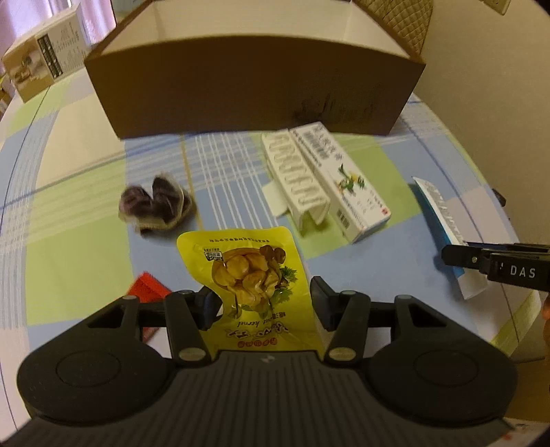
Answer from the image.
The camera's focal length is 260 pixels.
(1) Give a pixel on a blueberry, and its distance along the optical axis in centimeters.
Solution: The camera can't see the blueberry from here.
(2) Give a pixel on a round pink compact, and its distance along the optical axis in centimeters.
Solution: There isn't a round pink compact in this view.
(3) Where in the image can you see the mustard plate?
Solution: I can't tell, because I don't see any mustard plate.
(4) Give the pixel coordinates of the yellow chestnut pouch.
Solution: (254,272)
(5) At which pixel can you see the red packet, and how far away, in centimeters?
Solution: (148,289), 18.8cm
